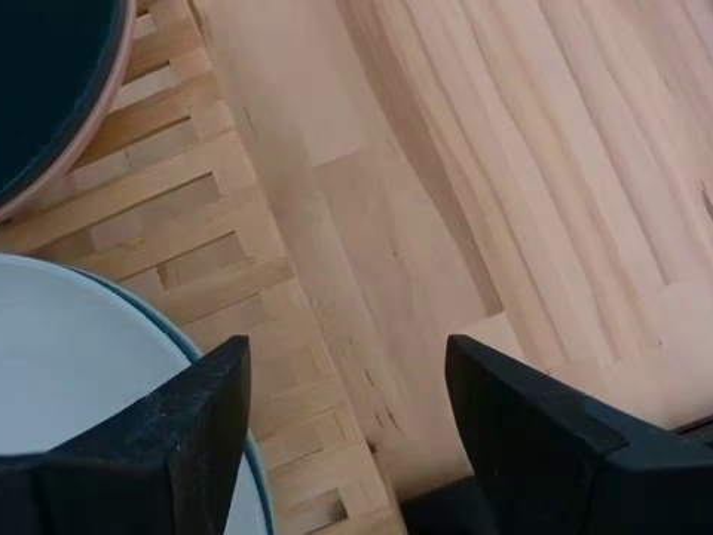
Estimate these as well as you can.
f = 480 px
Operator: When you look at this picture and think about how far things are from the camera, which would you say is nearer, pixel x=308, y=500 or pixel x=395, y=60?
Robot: pixel x=308, y=500
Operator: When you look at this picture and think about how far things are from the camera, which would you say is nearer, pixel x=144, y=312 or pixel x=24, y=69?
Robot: pixel x=144, y=312
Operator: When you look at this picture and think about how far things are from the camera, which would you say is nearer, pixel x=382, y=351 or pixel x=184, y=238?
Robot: pixel x=184, y=238
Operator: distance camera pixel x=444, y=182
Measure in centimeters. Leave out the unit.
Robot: 37
